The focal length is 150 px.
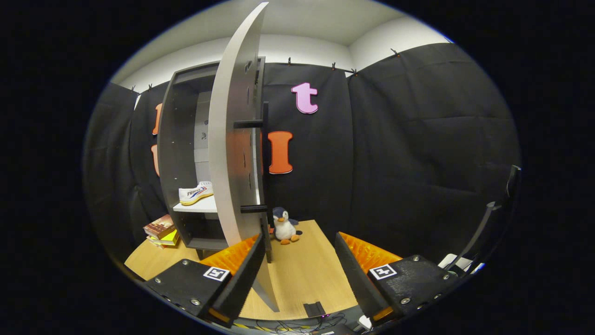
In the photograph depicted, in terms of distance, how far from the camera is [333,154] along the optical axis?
1.045m

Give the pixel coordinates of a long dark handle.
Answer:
(265, 172)

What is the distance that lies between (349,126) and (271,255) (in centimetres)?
104.7

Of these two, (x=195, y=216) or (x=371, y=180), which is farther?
(x=371, y=180)

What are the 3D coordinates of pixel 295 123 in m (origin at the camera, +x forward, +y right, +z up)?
(0.969, -0.042, 0.387)

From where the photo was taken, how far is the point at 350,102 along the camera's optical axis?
1016 mm

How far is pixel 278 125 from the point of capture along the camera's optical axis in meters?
0.952

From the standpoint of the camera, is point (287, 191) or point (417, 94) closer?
point (417, 94)

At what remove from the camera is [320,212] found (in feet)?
3.604

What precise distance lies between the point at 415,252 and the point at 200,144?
1407 millimetres

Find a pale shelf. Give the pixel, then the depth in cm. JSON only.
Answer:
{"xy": [200, 207], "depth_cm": 43.5}

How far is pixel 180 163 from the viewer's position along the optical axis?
1.646 ft

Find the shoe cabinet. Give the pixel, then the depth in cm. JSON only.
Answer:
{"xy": [179, 153], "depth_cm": 49.1}

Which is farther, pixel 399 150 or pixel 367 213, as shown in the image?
pixel 367 213

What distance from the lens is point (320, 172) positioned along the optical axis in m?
1.052

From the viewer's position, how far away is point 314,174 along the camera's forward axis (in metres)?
1.049

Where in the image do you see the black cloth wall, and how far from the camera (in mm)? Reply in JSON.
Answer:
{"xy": [418, 153], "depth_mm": 646}

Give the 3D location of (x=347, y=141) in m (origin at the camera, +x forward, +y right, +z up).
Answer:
(1.045, 0.331, 0.267)

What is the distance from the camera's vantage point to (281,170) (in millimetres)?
1011

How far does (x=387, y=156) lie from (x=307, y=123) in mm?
583

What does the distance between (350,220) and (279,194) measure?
0.655 meters

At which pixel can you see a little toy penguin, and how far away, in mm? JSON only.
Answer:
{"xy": [284, 226], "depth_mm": 689}
